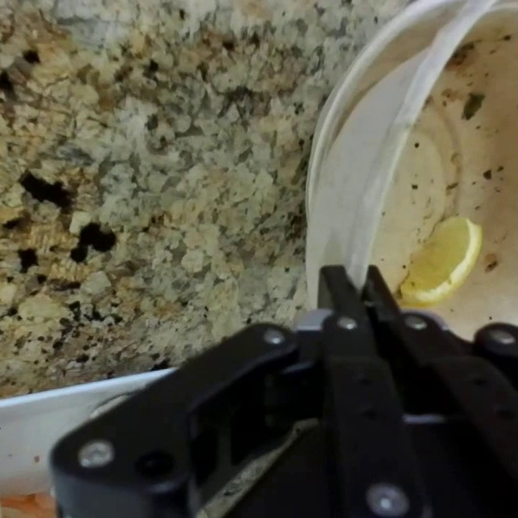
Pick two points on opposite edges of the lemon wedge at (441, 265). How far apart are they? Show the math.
Real size ≈ 2.8 cm
Opposite edges: (420, 249), (462, 282)
Size in pixels = √((462 - 420)² + (282 - 249)²) = 53 px
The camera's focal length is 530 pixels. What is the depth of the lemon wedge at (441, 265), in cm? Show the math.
Distance from the camera = focal length × real size / size in pixels = 530 × 2.8 / 53 = 28.0 cm
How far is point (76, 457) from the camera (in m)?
0.085
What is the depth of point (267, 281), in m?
0.400
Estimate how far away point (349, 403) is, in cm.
9.2
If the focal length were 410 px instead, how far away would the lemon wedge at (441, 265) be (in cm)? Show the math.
Distance from the camera = focal length × real size / size in pixels = 410 × 2.8 / 53 = 21.7 cm
